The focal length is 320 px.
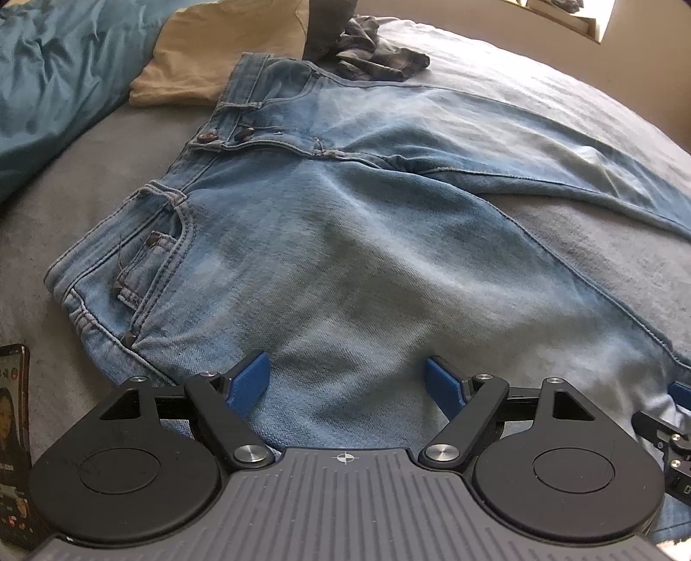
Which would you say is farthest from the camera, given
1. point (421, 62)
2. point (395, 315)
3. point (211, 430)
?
point (421, 62)

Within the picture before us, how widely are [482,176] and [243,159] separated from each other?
0.184 meters

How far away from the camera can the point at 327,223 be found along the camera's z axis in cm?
18.3

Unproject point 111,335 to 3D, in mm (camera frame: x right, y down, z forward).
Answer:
(-135, 32, 147)

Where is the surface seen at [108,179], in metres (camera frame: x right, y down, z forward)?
(-0.229, -0.097, 0.237)

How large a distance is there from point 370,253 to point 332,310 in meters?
0.036

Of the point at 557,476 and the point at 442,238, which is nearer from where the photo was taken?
the point at 557,476

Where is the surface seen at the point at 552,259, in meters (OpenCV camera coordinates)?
(0.140, -0.014, 0.186)

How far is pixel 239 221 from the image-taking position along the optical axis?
0.632 ft

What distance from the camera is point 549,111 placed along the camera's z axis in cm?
36.1

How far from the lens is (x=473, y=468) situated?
5.6 cm

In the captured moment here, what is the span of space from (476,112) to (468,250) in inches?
9.22

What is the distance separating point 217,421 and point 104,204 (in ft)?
0.834

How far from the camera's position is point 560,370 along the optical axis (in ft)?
0.492

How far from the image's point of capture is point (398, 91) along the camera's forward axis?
1.054 feet

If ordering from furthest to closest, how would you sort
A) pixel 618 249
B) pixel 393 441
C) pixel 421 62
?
pixel 421 62 → pixel 618 249 → pixel 393 441

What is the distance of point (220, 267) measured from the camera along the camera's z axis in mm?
176

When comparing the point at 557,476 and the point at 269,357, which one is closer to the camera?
the point at 557,476

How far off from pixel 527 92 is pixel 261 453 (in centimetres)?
57.0

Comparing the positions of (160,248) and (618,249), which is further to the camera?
(618,249)

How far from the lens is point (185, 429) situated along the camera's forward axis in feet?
0.399

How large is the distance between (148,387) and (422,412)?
0.116 metres

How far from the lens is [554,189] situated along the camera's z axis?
0.227 meters
